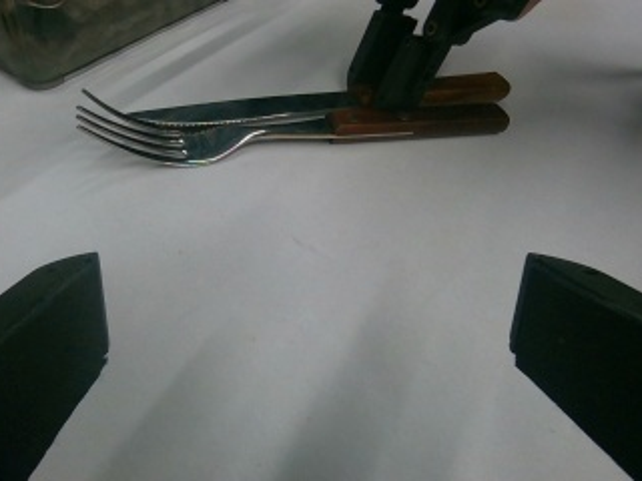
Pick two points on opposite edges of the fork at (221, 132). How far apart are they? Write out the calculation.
True size ≈ 16.0 cm
Endpoints: (82, 130), (429, 137)
Size in the image = √((429 - 82)² + (137 - 130)²) = 347 px
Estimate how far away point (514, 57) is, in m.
0.286
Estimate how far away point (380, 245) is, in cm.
16.7
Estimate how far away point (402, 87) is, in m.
0.197
